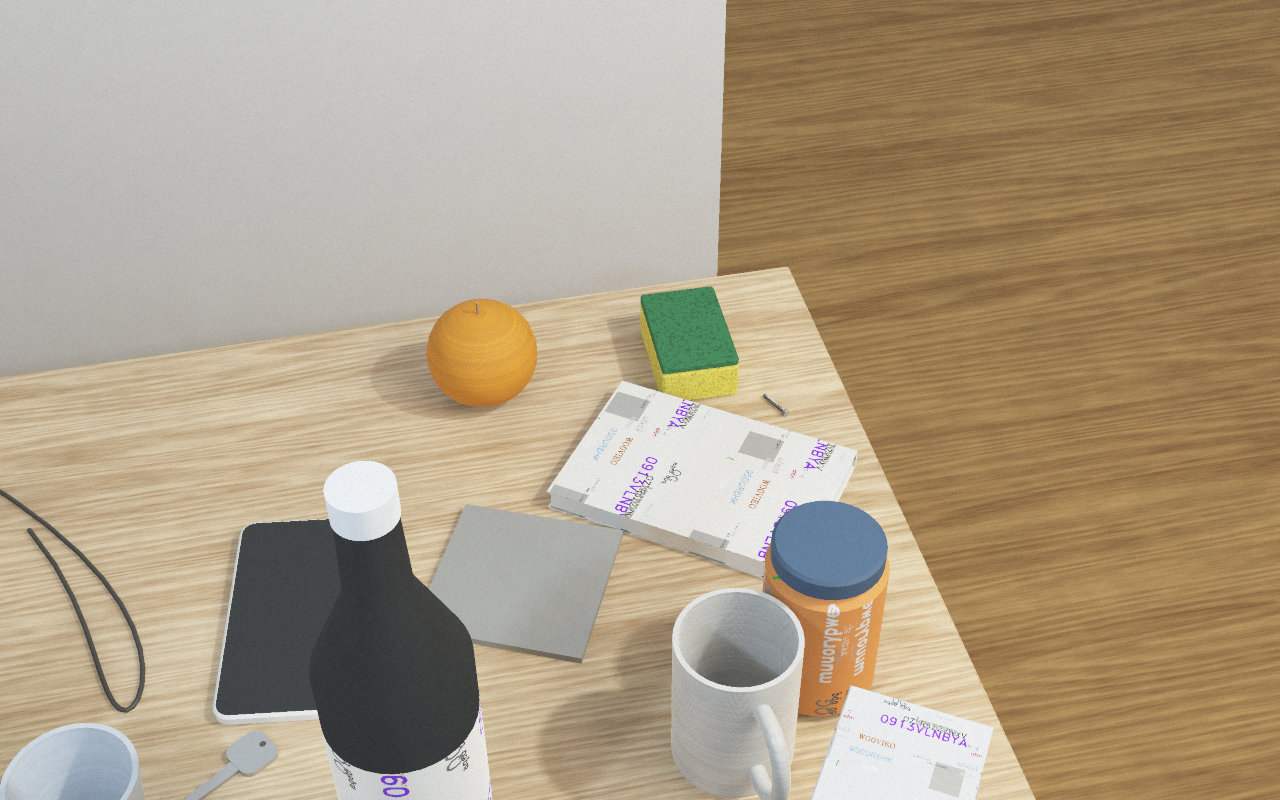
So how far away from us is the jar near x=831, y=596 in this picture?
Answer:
0.857 m
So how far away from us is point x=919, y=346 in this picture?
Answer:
2.130 m
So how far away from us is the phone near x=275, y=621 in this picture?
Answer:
0.977 m
